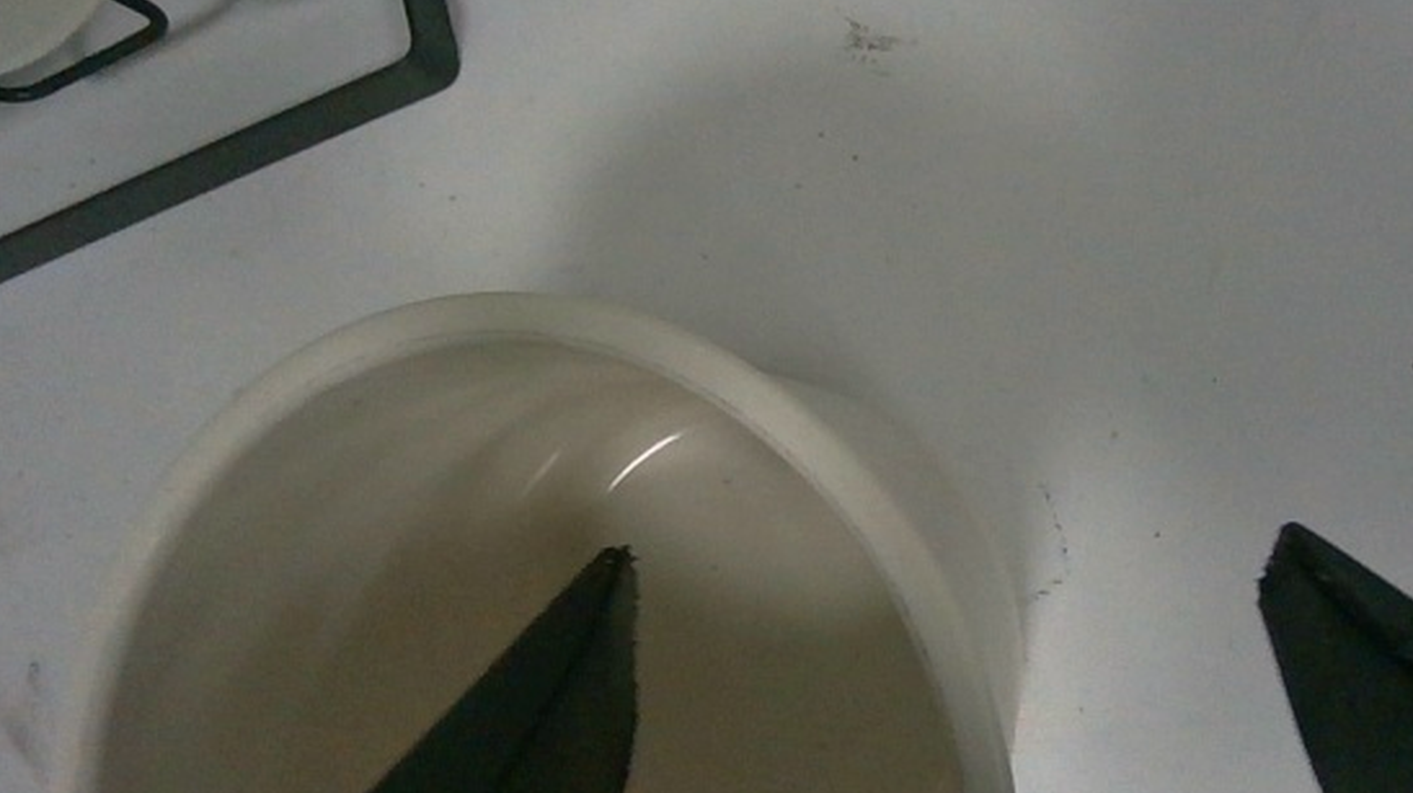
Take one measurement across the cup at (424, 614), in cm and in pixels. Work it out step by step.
Real size ≈ 12.3 cm
Edges: (102, 614), (1019, 614)
Apparent size = 1019 − 102 = 917 px
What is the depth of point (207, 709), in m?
0.111
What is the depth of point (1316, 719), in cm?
9.2
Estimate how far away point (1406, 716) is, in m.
0.079
